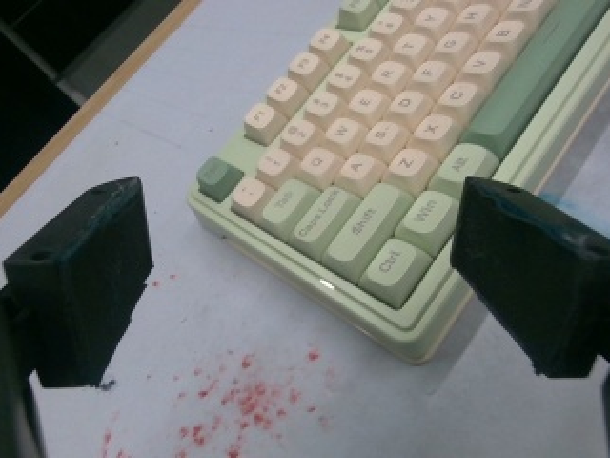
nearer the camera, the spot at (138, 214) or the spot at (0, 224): The spot at (138, 214)
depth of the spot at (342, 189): 6.8 inches
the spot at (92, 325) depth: 2.9 inches
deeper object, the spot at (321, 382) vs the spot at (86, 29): The spot at (86, 29)
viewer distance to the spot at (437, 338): 6.0 inches
